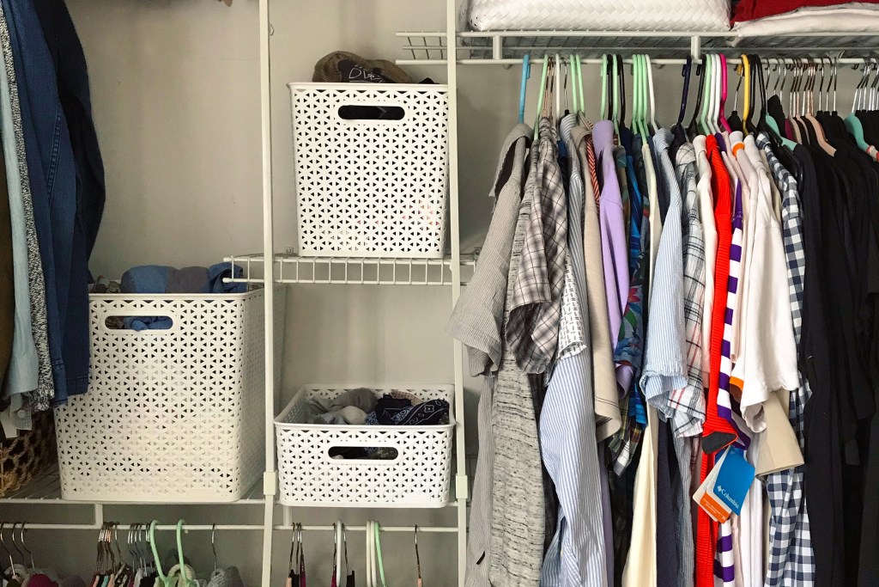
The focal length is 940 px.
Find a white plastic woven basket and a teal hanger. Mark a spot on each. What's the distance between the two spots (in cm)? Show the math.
White plastic woven basket: at (168, 402), depth ≈ 171.2 cm
Teal hanger: at (852, 118), depth ≈ 165.3 cm
Offset in the image plane ≈ 132.4 cm
Depth offset = 171.2 − 165.3 = 5.9 cm
Distance = √(offset in the image plane² + depth offset²) = √(132.4² + 5.9²) = 132.5 cm
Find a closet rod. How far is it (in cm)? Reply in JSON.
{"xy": [624, 61], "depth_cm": 167.2}
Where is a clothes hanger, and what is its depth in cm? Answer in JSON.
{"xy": [683, 100], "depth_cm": 167.4}
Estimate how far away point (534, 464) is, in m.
1.488
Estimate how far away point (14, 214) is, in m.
1.497
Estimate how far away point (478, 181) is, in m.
1.986
